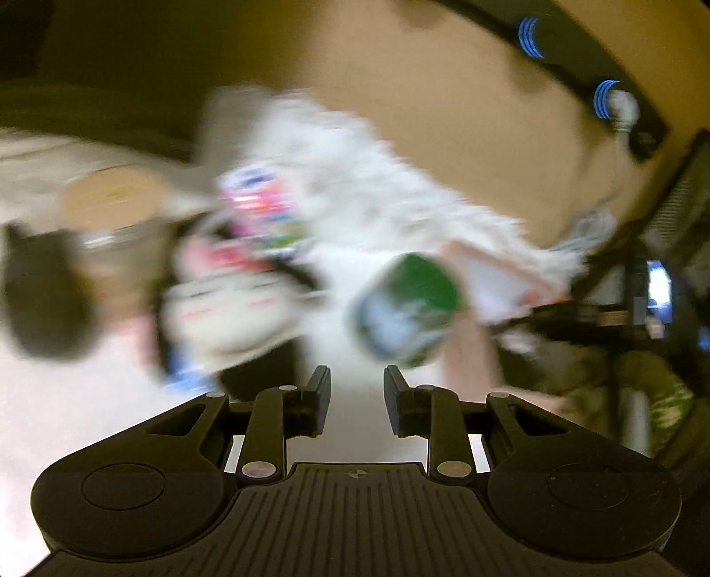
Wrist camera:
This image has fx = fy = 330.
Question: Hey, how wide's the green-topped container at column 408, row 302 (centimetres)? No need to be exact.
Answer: Maybe 8 centimetres.

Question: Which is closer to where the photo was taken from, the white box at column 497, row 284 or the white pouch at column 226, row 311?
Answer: It's the white pouch.

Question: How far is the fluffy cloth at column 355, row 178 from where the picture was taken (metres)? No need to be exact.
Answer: Its depth is about 0.33 metres.

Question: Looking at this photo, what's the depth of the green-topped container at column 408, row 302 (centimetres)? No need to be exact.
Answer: Estimated at 24 centimetres.

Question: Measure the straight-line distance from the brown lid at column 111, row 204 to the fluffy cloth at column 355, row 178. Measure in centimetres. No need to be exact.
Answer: Approximately 24 centimetres.

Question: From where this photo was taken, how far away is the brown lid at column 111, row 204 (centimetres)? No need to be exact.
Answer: It's 16 centimetres away.

